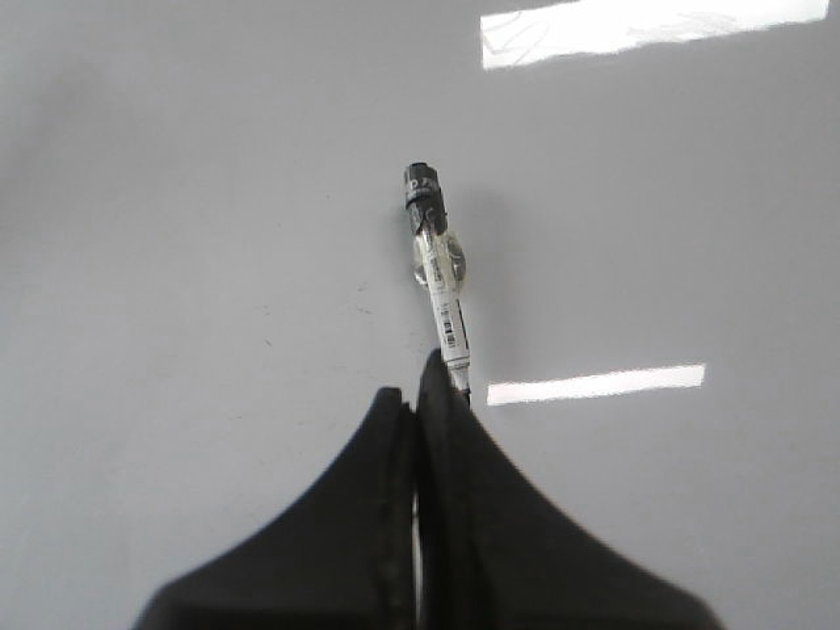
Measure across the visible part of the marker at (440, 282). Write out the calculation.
Real span ≈ 2.4 cm
Endpoints: (422, 285), (464, 279)
Span in pixels = √((464 - 422)² + (285 - 279)²) = 42 px
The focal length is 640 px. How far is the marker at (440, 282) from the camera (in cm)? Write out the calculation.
Depth = focal length × real span / span in pixels = 640 × 2.4 / 42 = 36.6 cm
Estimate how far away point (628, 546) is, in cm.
33.8
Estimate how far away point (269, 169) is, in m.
0.390
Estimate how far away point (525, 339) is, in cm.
36.5
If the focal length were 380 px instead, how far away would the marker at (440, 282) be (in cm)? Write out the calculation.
Depth = focal length × real span / span in pixels = 380 × 2.4 / 42 = 21.7 cm
